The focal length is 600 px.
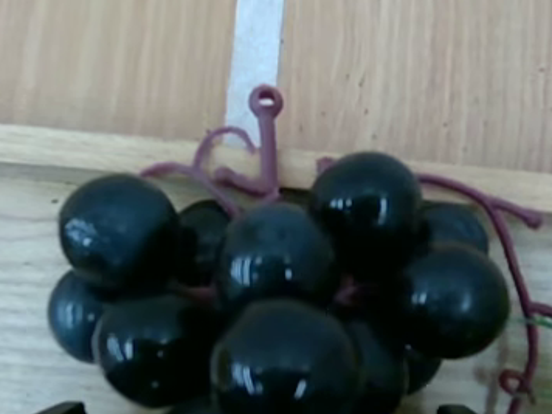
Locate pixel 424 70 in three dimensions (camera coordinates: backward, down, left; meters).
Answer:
(-0.153, -0.034, -0.038)

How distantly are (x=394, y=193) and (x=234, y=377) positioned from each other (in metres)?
0.04

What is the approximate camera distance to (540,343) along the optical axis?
130 mm

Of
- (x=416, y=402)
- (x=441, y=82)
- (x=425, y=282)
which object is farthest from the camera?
(x=441, y=82)

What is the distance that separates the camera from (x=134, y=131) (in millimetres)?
158

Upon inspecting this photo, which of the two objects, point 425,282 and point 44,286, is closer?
point 425,282

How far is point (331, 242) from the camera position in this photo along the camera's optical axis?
0.10m

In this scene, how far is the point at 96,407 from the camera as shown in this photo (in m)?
0.14

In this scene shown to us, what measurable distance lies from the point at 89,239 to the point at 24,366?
54mm

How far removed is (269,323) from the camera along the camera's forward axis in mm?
80

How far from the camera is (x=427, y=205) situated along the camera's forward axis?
121 mm

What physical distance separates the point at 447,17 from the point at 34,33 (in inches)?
4.18

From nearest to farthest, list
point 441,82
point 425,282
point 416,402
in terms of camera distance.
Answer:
point 425,282, point 416,402, point 441,82

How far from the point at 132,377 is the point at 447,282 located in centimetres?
5.4

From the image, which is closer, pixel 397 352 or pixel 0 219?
pixel 397 352

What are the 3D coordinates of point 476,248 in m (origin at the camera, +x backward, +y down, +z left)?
(-0.107, 0.008, -0.037)

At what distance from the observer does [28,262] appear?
5.67 inches

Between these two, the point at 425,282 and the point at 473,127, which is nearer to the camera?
the point at 425,282

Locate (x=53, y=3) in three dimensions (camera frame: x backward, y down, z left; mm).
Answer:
(-166, -52, 57)

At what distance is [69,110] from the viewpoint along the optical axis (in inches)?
6.31

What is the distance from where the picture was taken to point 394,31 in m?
0.16

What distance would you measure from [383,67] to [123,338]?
9.5cm
